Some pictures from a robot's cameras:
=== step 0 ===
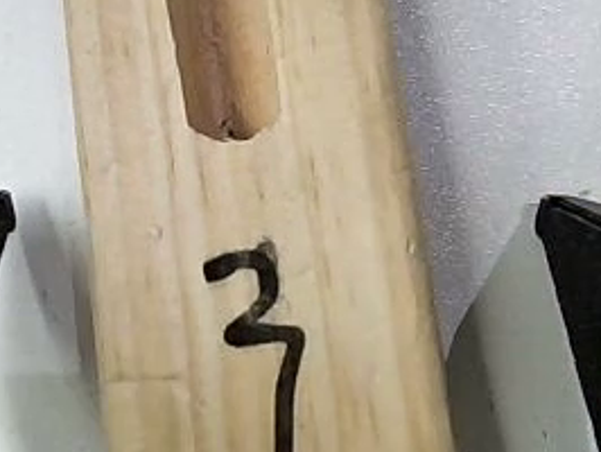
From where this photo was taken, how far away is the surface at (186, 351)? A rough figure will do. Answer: 8cm
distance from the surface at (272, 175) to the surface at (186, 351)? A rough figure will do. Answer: 2cm
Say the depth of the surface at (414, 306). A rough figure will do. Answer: 8cm
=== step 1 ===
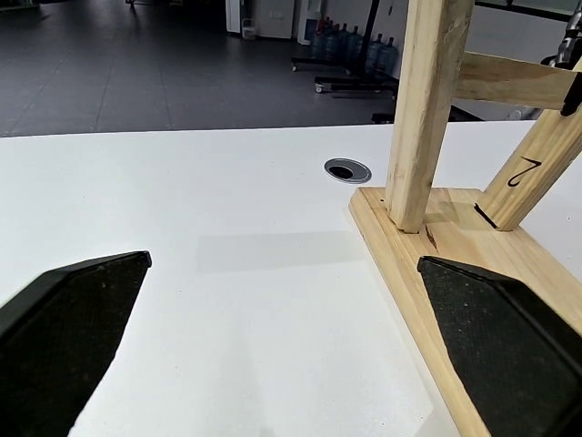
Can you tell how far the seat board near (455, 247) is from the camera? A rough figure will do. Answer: 22cm
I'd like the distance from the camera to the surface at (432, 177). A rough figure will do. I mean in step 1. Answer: 19cm
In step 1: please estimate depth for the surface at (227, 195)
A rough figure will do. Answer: 28cm
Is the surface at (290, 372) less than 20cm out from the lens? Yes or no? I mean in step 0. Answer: yes
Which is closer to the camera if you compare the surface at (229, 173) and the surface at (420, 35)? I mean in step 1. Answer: the surface at (420, 35)
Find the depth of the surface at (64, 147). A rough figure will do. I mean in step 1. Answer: 31cm
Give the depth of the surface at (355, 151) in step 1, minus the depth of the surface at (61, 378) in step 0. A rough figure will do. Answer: 28cm
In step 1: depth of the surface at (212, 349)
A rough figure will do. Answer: 17cm
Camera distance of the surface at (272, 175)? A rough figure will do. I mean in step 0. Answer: 8cm
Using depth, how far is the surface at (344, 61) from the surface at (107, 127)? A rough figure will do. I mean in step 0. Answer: 3cm
